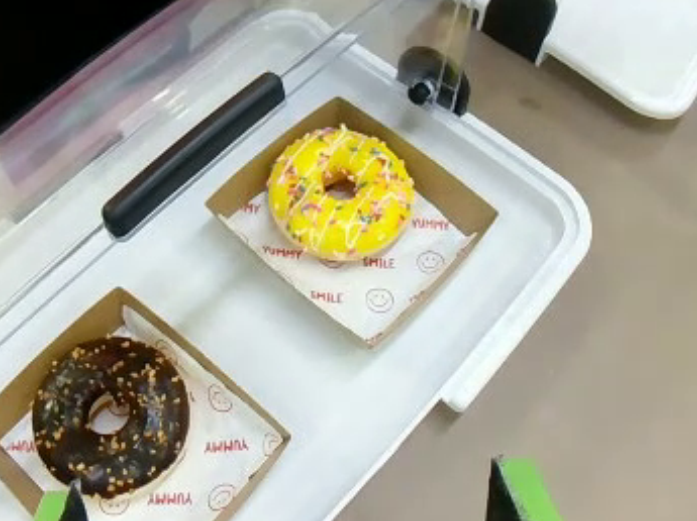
Q: Panning which way, left or right, would be sensible if you want the chocolate donut located at (114, 463) centred in the shot?
A: Left
Q: Plotting raw top-origin pixel (x, y) centers on a standard y-up chart, which point sits nearer the chart's bottom, the yellow donut located at (334, 227) or the chocolate donut located at (114, 463)?
A: The yellow donut
Q: If y coordinates were measured upward from the bottom edge of the photo, which of the chocolate donut located at (114, 463) or the yellow donut located at (334, 227) would have the larger y?
A: The yellow donut
Q: If this photo were turned upside down, would the chocolate donut located at (114, 463) show up to the right or left of the yellow donut located at (334, 227)?
A: Right
